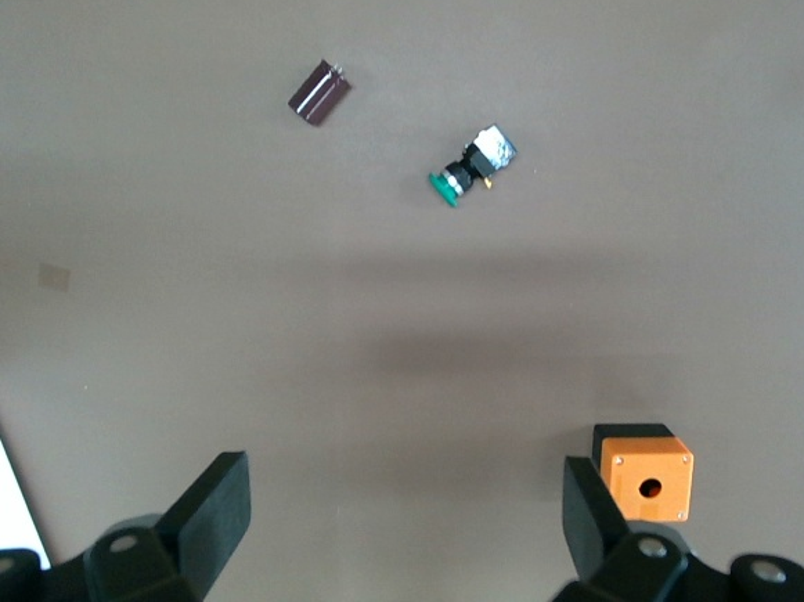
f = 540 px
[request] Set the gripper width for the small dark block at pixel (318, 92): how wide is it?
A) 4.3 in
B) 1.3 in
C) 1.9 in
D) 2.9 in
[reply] B) 1.3 in
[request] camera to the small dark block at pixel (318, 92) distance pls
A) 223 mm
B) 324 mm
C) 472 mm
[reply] C) 472 mm
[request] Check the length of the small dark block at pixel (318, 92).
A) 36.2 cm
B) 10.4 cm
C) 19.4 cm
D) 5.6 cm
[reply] D) 5.6 cm
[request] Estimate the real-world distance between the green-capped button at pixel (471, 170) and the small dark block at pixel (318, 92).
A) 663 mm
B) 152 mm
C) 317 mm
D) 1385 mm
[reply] B) 152 mm
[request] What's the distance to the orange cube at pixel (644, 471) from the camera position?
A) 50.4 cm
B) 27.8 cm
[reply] A) 50.4 cm
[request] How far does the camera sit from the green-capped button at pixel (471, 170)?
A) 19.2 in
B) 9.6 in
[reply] A) 19.2 in
